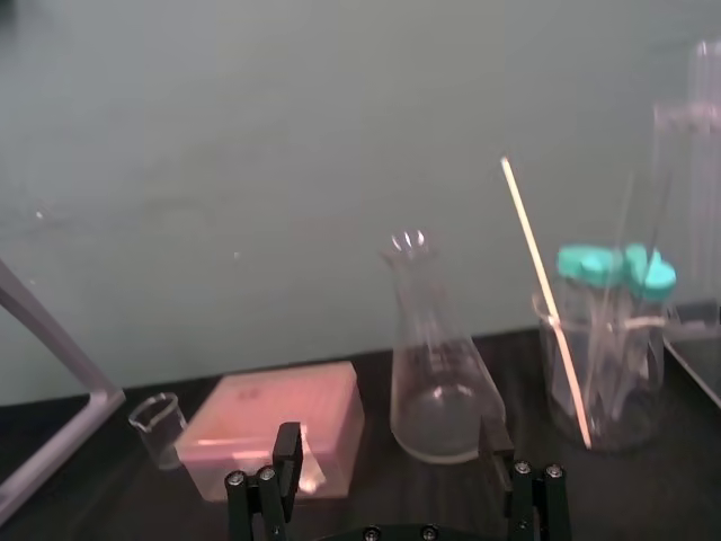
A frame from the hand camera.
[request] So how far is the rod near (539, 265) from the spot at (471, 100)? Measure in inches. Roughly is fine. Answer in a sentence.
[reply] That's roughly 15 inches.
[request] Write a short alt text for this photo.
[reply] A gripper faces labware, including a pink-lidded box, on a dark bench against a plain wall.
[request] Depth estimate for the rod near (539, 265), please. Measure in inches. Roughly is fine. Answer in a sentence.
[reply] It's about 12 inches away.
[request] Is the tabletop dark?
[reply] Yes, it's black
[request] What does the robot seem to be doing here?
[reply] Handling lab glassware
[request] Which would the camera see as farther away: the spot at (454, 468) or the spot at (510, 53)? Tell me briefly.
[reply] Probably the spot at (510, 53).
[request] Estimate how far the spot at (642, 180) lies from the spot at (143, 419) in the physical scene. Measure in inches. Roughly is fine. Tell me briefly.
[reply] Around 26 inches, point to point.
